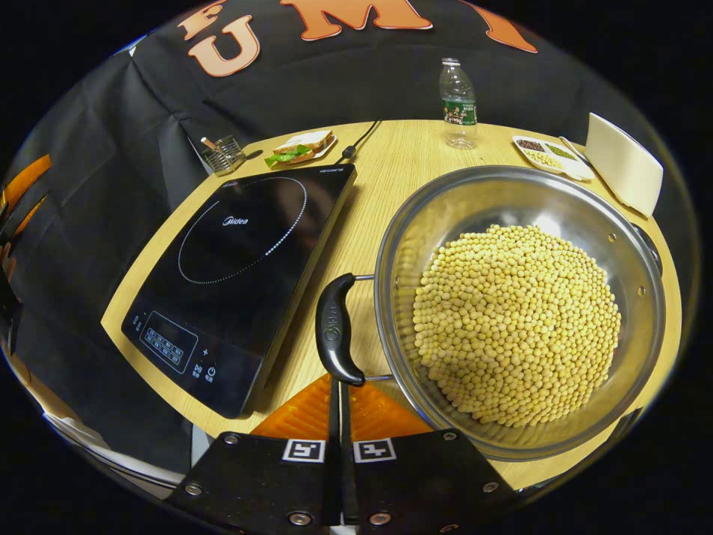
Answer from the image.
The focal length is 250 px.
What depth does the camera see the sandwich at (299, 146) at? 39.2 centimetres
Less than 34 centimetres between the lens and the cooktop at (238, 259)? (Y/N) Y
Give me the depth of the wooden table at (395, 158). 38.5 centimetres
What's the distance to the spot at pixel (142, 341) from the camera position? 18.1 centimetres
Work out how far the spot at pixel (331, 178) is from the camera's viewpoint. 28.0 centimetres
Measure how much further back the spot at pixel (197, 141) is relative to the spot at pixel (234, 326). 43.9 centimetres
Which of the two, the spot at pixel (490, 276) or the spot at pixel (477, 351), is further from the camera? the spot at pixel (490, 276)
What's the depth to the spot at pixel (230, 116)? 60.9 centimetres
